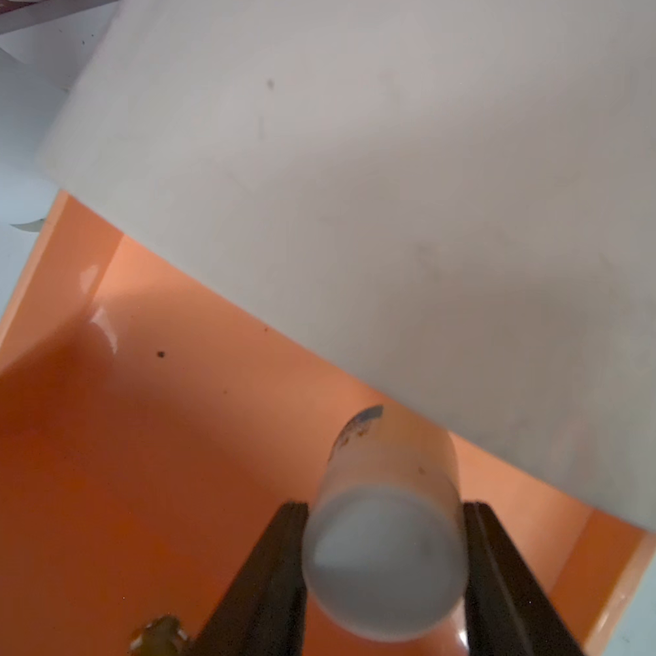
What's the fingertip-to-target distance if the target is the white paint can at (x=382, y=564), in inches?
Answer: 0.6 in.
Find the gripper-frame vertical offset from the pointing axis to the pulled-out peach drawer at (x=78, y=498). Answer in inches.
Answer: 1.6 in down.
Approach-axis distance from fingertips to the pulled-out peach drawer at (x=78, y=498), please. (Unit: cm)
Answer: 3.8 cm.
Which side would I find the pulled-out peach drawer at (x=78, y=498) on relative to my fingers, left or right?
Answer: Left.
